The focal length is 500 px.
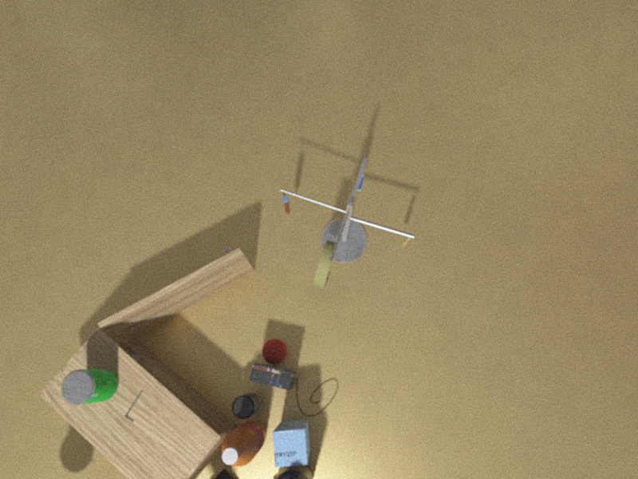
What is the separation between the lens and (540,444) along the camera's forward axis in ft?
4.120

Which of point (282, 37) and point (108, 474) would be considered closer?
point (108, 474)

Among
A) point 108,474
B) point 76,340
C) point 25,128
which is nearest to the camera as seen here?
point 108,474

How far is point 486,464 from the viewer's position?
4.083 feet

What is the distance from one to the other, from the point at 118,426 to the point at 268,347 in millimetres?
380

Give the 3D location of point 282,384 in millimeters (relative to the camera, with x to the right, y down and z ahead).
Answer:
(-82, 327, 1132)

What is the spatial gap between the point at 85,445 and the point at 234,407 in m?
0.425

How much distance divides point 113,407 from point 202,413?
261 millimetres

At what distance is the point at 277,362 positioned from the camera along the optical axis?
1.265 m

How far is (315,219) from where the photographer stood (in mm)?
1409

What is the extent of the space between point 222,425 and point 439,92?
3.677ft

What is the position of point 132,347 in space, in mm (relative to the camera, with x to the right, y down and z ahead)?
(-488, 283, 1315)

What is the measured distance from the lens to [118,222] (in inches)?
55.46

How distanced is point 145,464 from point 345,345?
0.546 metres

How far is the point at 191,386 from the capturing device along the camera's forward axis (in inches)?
50.74

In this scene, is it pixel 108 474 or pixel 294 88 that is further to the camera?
pixel 294 88

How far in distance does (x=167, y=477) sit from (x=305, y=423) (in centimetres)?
32.1

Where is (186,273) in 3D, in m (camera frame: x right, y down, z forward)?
(-0.363, 0.093, 1.371)

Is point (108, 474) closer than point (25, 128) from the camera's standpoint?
Yes

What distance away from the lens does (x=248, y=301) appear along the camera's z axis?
53.16 inches

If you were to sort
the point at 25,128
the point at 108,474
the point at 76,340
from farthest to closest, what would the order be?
the point at 25,128, the point at 76,340, the point at 108,474

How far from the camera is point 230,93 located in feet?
4.958

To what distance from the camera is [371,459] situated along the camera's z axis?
1.248 meters
